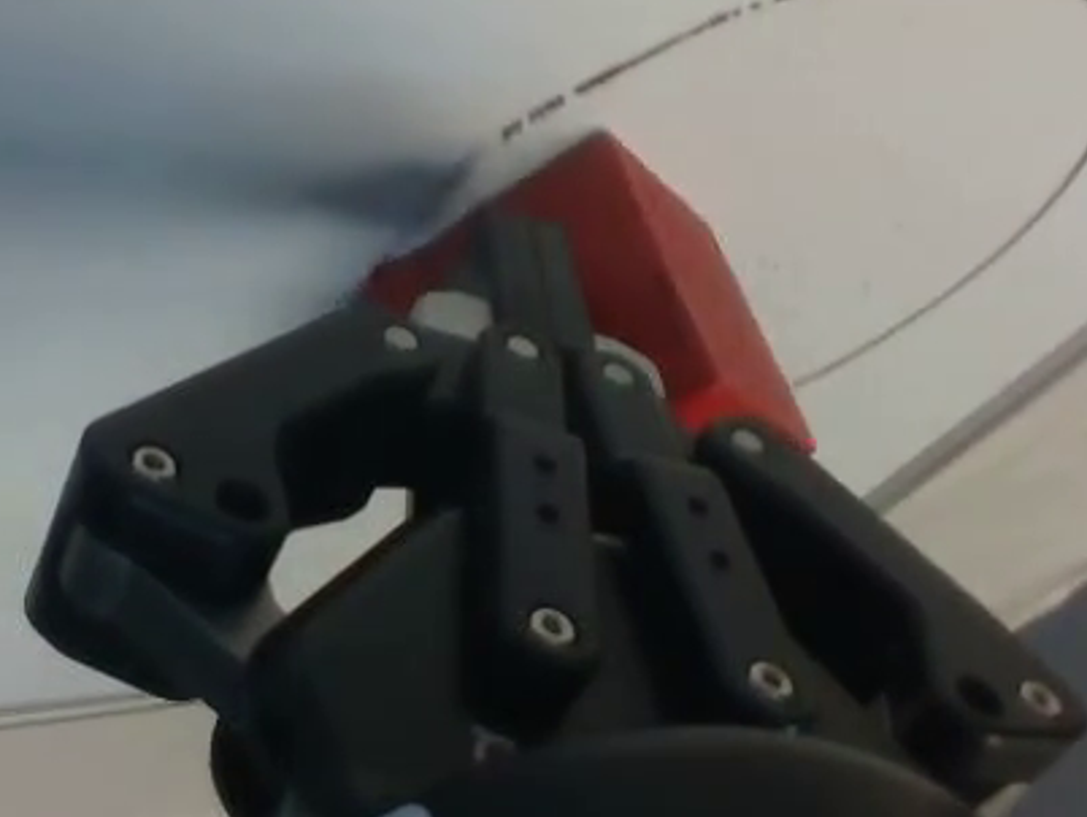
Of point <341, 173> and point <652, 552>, point <341, 173> is lower.
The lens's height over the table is 0.148 metres.
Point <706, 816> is 0.130 metres above the table.
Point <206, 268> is 0.000 metres above the table.
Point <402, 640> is 0.105 metres above the table.
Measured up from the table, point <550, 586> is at 0.104 metres.
